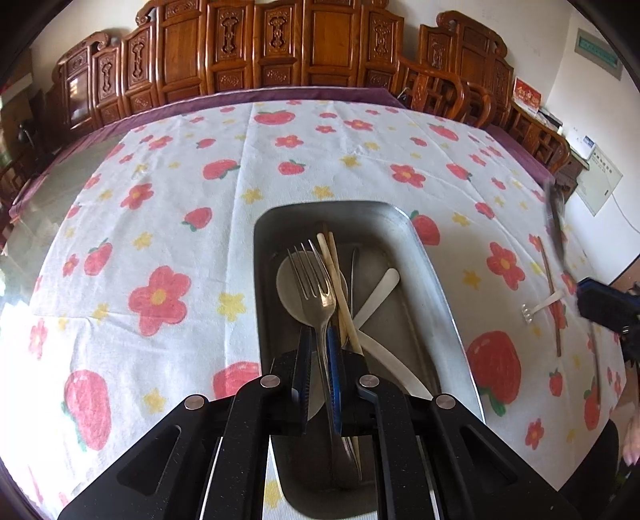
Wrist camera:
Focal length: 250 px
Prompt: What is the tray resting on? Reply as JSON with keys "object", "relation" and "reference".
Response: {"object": "tray", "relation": "on", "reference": "tablecloth"}

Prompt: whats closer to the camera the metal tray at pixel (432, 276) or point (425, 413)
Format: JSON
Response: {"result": "point (425, 413)"}

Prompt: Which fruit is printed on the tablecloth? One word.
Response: Strawberry

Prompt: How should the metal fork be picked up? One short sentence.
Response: Grip it by the handle, away from the prongs, and lift it gently clear of the other utensils.

